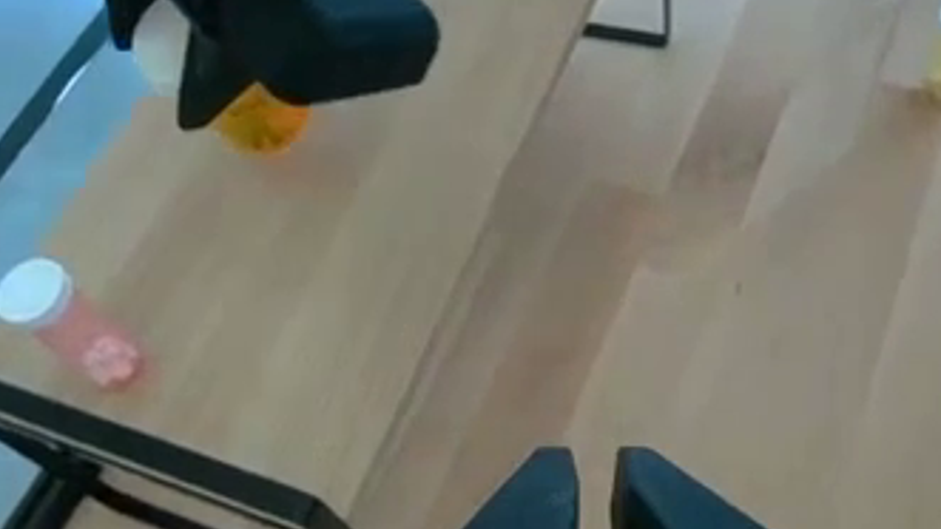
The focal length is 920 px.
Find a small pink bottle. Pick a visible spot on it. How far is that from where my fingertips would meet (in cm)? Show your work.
Where the fingertips would meet: at (587, 505), depth ≈ 11.0 cm
Small pink bottle: at (44, 305), depth ≈ 32.4 cm
Ahead = object depth − fingertip depth = 32.4 − 11.0 = 21.4 cm
Right of the fingertips ≈ -17.2 cm
Down from the fingertips ≈ -3.3 cm
Straight-line distance = √(ahead² + right² + down²) = √(21.4² + (-17.2)² + (-3.3)²) = 27.7 cm
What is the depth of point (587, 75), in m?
0.610
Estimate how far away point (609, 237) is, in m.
0.547
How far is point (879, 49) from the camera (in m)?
0.580
